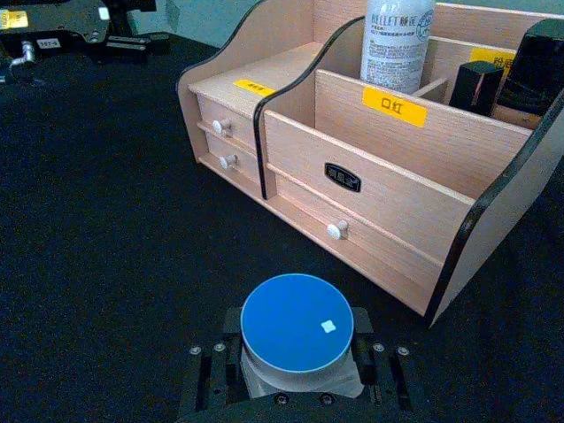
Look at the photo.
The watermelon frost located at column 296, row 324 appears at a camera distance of fourteen centimetres.
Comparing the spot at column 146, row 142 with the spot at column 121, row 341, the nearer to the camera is the spot at column 121, row 341.
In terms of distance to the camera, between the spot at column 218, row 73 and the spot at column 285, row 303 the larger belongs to the spot at column 218, row 73.
